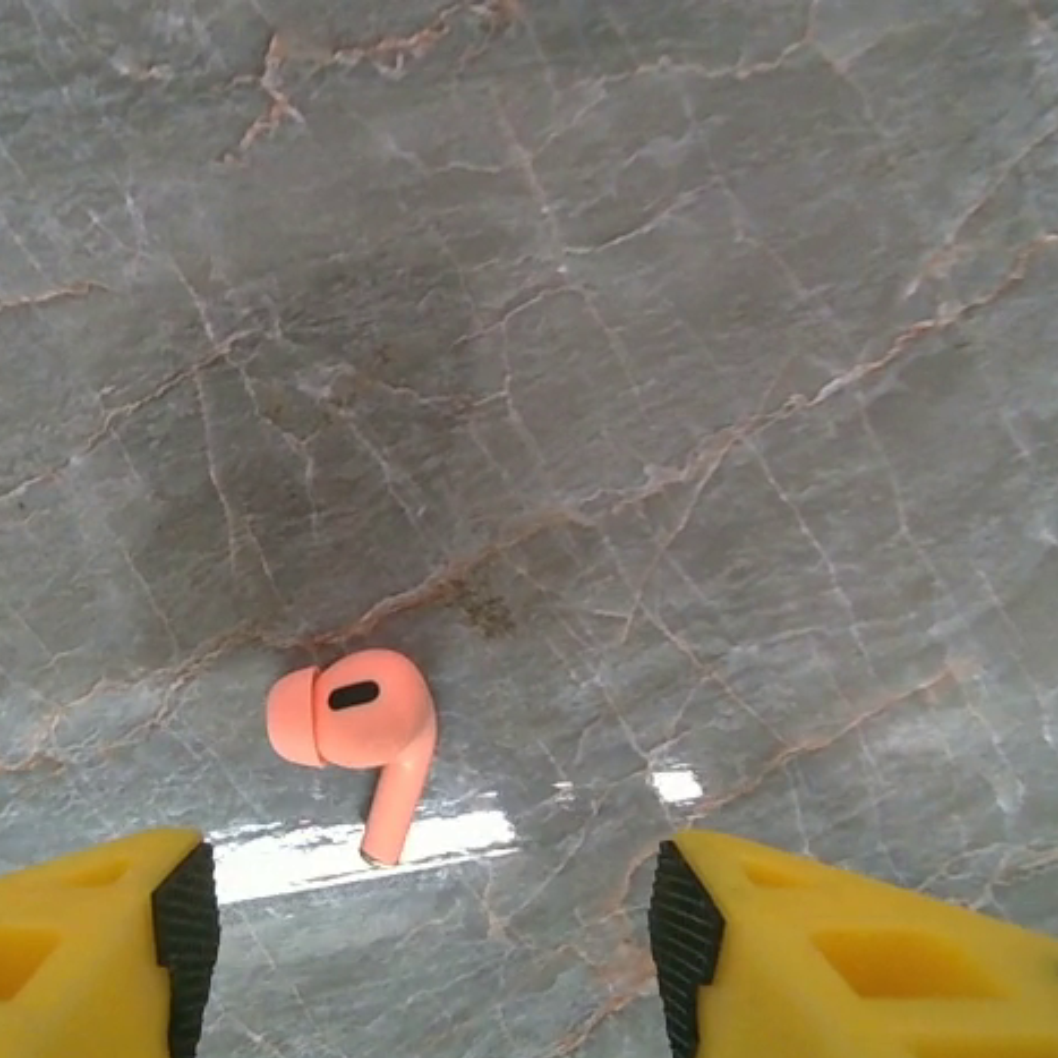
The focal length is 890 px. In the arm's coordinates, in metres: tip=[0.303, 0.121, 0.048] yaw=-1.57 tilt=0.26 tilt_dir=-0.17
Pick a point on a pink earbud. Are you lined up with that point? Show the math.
Pink earbud: pixel (361, 714)
Going straight down, the gripper lands at: (426, 755)
Error right in the image: about -0.009 m
Error up in the image: about 0.009 m
Image right, in the arm's axes = (cos(yaw), sin(yaw)) = (cos(-1.57), sin(-1.57)) = (0.001, -1.000)
Image up, in the arm's axes = (-sin(yaw), cos(yaw)) = (1.000, 0.001)
Move = error right * image right + error up * image up = -0.009 * (0.001, -1.000) + 0.009 * (1.000, 0.001) = (0.009, 0.009) m
Goal = tip + move = (0.303, 0.121) + (0.009, 0.009) = (0.312, 0.130) m
Distance to move = sqrt(0.009^2 + 0.009^2) = 0.013 m
Lined up (within 0.02 m)? 0.013 < 0.02, so yes
